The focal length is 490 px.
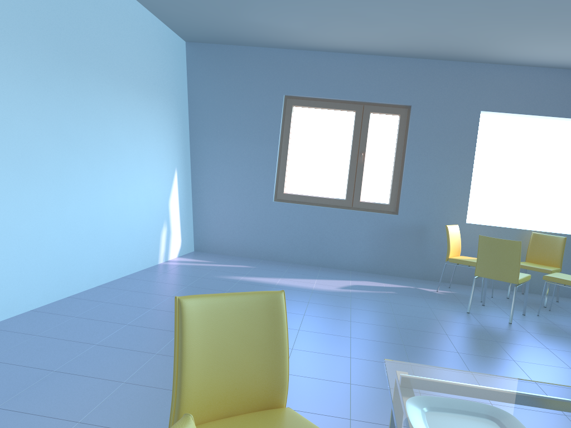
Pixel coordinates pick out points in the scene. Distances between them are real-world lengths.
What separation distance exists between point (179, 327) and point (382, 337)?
7.88ft

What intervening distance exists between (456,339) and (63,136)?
10.1ft

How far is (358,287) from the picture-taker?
4.97 m

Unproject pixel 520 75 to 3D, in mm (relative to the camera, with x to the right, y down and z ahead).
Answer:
(2588, -1526, 5445)

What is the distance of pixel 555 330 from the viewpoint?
4068mm

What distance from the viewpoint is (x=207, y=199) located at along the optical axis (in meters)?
6.00

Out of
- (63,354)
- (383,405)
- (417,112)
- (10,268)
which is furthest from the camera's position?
(417,112)

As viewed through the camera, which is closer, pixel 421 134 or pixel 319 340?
pixel 319 340

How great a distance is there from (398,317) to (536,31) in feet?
9.01

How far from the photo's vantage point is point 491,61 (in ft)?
17.6

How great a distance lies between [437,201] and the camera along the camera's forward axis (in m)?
5.65

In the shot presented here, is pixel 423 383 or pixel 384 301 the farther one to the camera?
pixel 384 301

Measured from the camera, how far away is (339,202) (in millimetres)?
5851

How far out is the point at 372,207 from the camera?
19.0ft

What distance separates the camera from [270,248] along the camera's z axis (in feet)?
19.5

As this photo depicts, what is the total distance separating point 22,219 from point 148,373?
4.41ft

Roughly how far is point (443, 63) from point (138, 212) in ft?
12.1

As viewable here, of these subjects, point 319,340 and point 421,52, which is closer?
point 319,340

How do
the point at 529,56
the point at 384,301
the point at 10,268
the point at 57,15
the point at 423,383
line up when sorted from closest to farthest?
the point at 423,383 < the point at 10,268 < the point at 57,15 < the point at 384,301 < the point at 529,56

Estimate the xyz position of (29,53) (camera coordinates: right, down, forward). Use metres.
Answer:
(-1.56, -0.98, 3.02)

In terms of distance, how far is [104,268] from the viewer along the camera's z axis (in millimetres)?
4054

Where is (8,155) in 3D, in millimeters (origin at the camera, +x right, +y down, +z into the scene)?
(-1605, -338, 2867)

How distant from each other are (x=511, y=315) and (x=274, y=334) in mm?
3371
